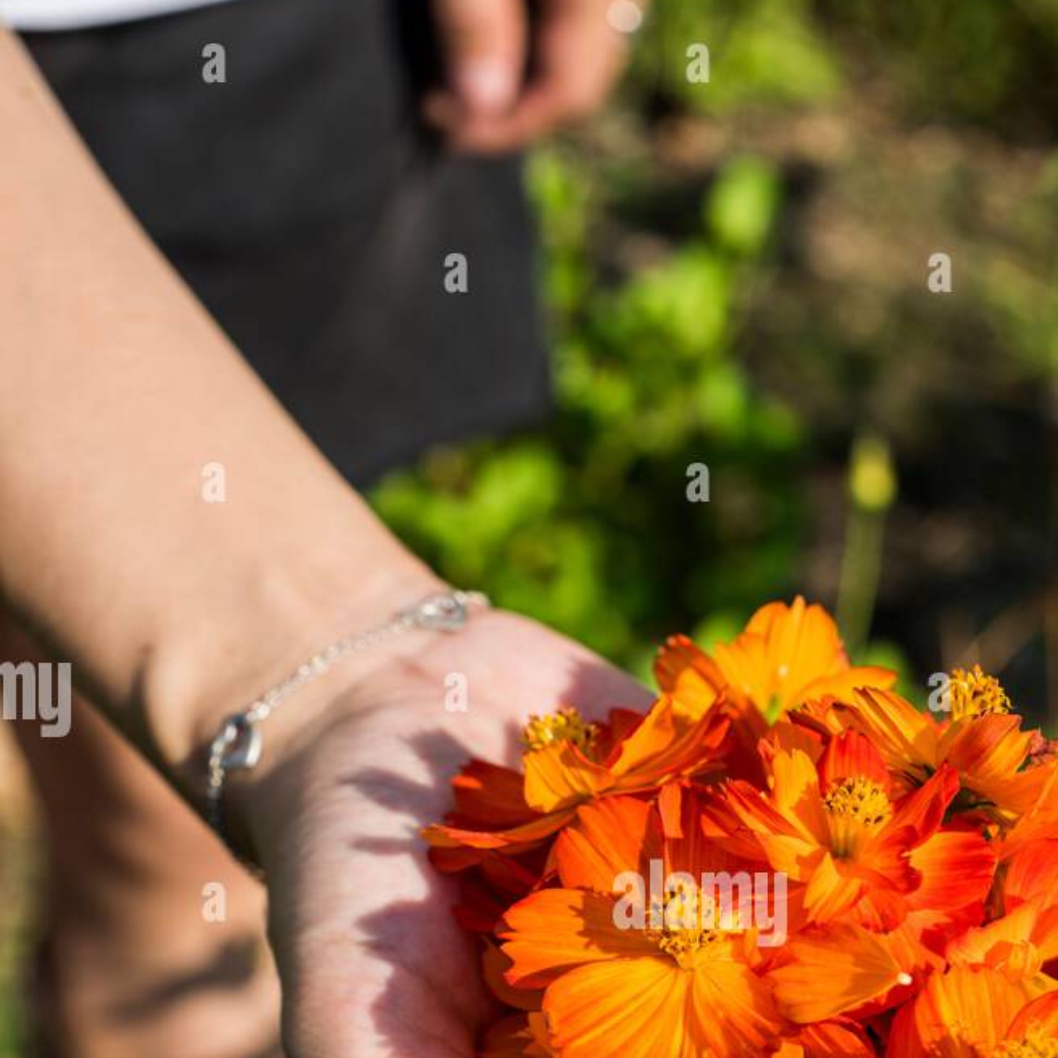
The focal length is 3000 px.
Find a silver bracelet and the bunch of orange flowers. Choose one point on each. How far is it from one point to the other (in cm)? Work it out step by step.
Silver bracelet: at (254, 715), depth ≈ 54.5 cm
Bunch of orange flowers: at (816, 955), depth ≈ 48.1 cm
Difference across the image ≈ 10.9 cm
Depth difference = 54.5 - 48.1 = 6.4 cm
Total distance = √(difference across the image² + depth difference²) = √(10.9² + 6.4²) = 12.6 cm
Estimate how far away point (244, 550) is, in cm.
54.6
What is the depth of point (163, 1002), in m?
0.71
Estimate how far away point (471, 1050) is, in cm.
51.5
